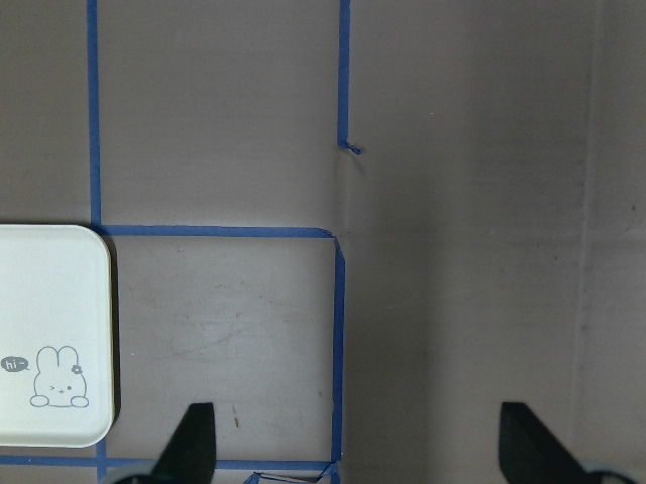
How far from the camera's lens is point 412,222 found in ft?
1.513

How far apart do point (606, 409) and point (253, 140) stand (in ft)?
1.470

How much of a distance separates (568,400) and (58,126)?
0.577 m

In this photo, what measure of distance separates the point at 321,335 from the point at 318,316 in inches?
0.78

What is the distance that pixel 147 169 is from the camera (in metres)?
0.457

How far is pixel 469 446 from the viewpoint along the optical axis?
0.479 meters

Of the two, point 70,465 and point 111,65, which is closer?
point 111,65

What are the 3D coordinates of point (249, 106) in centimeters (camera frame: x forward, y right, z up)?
(45.2, -7.3, 13.3)

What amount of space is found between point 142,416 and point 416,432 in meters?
0.279

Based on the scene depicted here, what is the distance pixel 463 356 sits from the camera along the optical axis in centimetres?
47.2

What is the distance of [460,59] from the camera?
449mm

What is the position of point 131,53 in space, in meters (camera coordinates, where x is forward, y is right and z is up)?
(0.448, -0.186, 0.182)

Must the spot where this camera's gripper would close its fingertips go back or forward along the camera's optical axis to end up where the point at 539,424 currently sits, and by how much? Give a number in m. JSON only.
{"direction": "back", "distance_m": 0.030}

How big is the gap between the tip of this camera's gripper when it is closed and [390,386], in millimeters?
330

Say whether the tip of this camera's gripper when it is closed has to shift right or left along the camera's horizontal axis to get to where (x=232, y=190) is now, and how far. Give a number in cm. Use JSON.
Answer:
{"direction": "left", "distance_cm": 10.3}

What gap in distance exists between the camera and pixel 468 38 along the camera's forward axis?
447 mm

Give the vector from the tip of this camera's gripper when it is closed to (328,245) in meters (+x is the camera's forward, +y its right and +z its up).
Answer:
(0.303, -0.009, 0.056)

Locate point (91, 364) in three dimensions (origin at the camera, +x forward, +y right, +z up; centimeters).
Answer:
(47.0, -23.5, -12.1)

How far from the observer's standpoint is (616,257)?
0.465m

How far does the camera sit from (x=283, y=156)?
1.497ft

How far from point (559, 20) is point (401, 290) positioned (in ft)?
0.987

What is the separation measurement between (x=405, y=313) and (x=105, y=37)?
39.5 centimetres

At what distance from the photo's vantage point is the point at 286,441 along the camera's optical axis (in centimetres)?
47.9
